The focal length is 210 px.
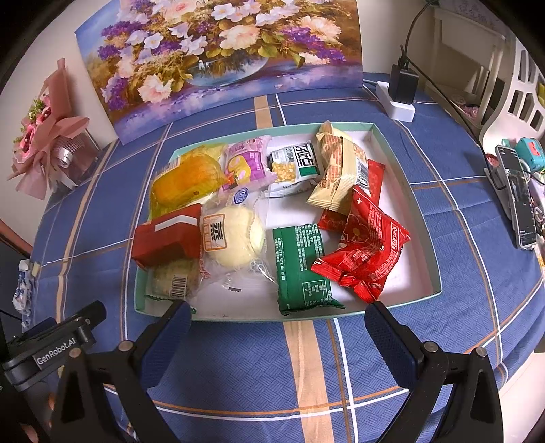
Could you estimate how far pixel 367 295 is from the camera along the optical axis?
16.2 centimetres

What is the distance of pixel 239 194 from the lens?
175 mm

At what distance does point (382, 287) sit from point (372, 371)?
0.079 m

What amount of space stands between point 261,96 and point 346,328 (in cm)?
43.8

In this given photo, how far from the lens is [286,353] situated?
6.54 inches

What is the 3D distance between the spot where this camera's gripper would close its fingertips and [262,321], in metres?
0.040

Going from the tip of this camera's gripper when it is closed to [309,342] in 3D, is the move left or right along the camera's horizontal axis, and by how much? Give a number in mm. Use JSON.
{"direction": "right", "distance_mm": 29}

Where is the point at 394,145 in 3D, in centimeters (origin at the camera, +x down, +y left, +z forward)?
(-14.3, -18.0, 25.7)

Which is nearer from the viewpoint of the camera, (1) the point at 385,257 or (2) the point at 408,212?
(1) the point at 385,257

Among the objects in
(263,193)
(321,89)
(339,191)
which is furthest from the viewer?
(321,89)

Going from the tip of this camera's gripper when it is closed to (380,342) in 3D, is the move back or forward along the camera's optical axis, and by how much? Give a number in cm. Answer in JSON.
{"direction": "back", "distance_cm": 4.6}

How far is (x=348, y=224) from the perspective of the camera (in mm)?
173

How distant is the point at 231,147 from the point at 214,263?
0.516 feet

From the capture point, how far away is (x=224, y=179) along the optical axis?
20.6 cm

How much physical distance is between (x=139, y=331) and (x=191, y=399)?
9.9 centimetres

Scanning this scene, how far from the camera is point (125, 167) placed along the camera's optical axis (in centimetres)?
34.3

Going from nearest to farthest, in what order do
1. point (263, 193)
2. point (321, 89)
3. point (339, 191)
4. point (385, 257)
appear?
1. point (385, 257)
2. point (339, 191)
3. point (263, 193)
4. point (321, 89)

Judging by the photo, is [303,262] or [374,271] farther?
[303,262]

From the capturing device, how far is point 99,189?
1.092ft

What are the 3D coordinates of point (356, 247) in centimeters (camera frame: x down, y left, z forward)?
(0.6, -6.2, 15.3)

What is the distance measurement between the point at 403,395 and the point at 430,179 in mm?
265

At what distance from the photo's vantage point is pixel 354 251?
0.149 m

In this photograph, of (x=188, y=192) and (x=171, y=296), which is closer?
(x=171, y=296)

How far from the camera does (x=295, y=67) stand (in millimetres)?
317

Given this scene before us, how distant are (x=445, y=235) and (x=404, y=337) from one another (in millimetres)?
194

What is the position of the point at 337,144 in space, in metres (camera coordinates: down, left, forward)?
(-0.095, -0.062, 0.188)

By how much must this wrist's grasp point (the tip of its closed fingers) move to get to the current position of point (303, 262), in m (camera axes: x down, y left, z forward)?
(-0.018, -0.022, 0.043)
